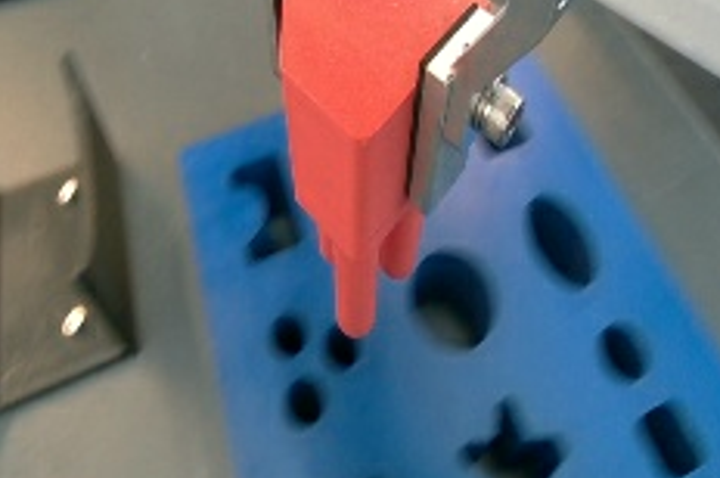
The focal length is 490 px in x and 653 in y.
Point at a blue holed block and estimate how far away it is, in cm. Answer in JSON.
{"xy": [529, 420], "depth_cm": 21.7}
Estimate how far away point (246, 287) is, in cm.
24.8
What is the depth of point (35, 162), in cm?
34.9
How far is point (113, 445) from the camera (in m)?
0.264
